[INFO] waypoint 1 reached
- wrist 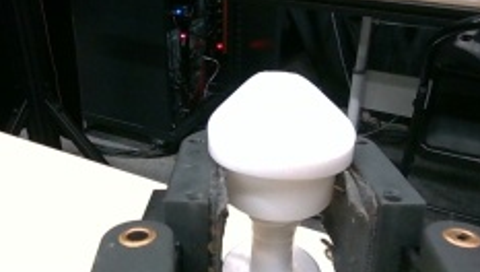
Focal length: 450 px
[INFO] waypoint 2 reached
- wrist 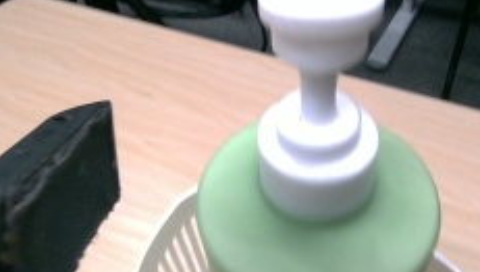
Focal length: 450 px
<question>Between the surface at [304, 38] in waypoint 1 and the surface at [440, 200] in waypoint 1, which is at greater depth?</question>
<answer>the surface at [304, 38] in waypoint 1</answer>
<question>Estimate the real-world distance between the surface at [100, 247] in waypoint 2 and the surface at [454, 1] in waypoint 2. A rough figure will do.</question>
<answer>approximately 1.8 m</answer>
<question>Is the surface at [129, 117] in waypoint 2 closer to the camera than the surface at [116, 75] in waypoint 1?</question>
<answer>yes</answer>
